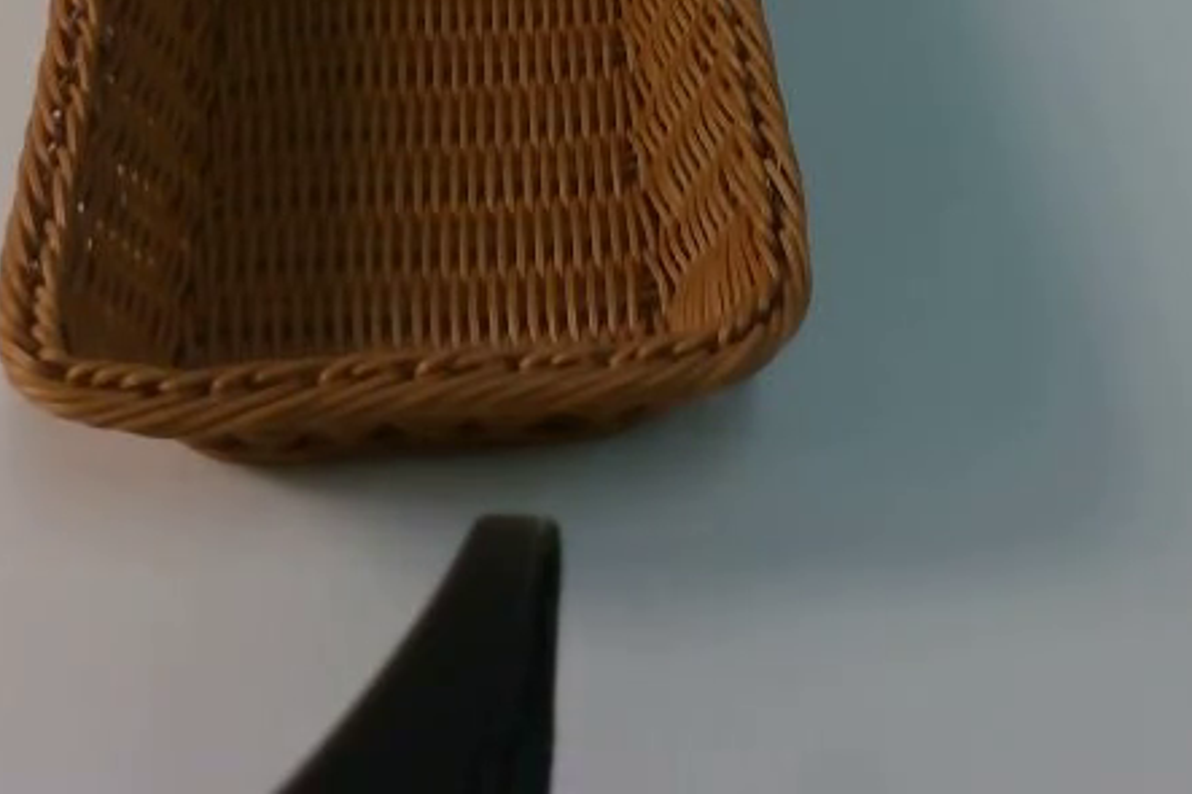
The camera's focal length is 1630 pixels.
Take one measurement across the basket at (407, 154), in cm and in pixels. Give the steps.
Actual size: about 19.3 cm
Opposite edges: (42, 71), (771, 57)
Apparent size = sqrt((771 - 42)^2 + (71 - 57)^2) = 729 px
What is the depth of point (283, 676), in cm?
40.1
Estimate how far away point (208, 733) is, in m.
0.392
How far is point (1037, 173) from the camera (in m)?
0.509
